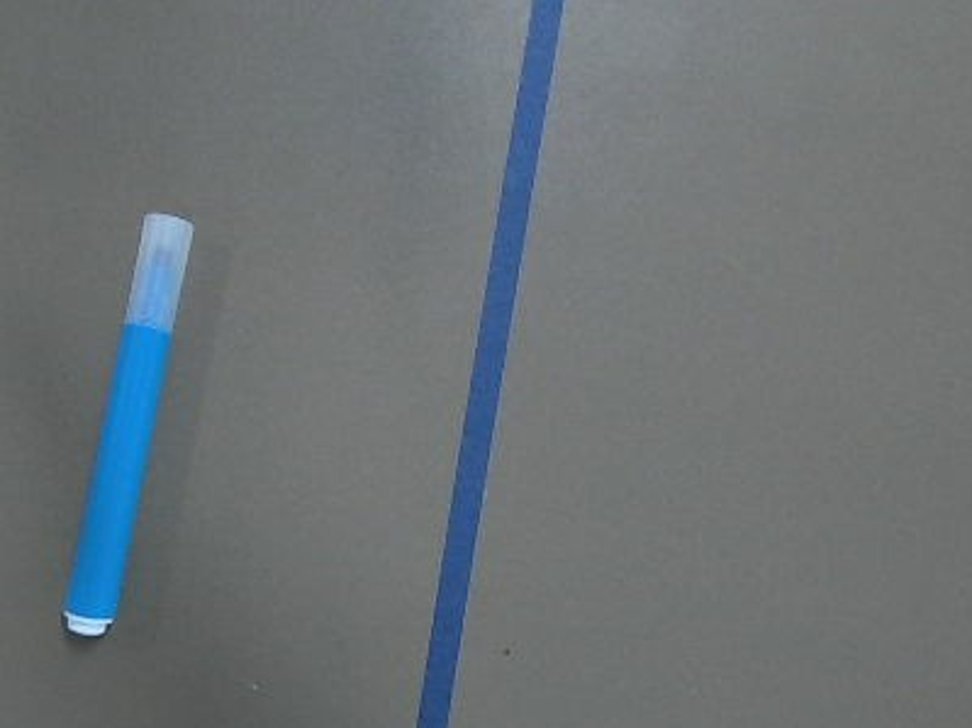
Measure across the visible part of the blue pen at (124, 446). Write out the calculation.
Real size ≈ 13.2 cm
Endpoints: (86, 633), (171, 218)
Apparent size = √((171 - 86)² + (633 - 218)²) = 424 px
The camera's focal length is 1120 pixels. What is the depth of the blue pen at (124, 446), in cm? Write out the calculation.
Distance from the camera = focal length × real size / apparent size = 1120 × 13.2 / 424 = 34.9 cm
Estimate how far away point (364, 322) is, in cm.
36.5
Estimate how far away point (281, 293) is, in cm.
36.3
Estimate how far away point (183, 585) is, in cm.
36.3
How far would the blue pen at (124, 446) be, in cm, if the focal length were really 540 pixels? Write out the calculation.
Distance from the camera = focal length × real size / apparent size = 540 × 13.2 / 424 = 16.8 cm
